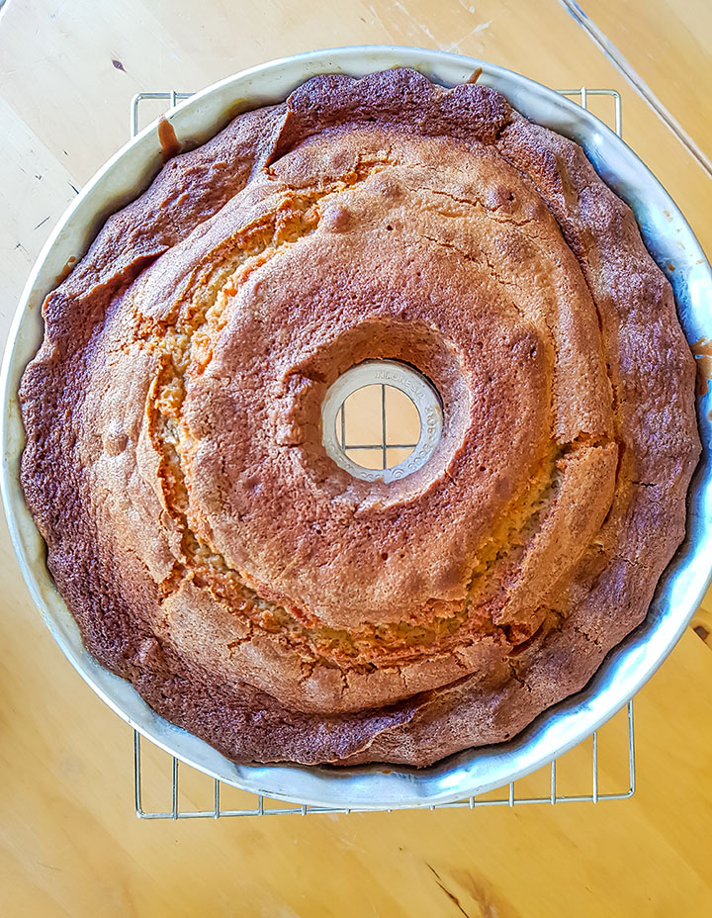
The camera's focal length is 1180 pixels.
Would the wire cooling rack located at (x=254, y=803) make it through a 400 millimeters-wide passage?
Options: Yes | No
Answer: Yes
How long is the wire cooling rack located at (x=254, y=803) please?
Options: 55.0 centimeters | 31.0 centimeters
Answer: 31.0 centimeters
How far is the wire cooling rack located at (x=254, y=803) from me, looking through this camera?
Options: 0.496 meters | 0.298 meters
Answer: 0.496 meters
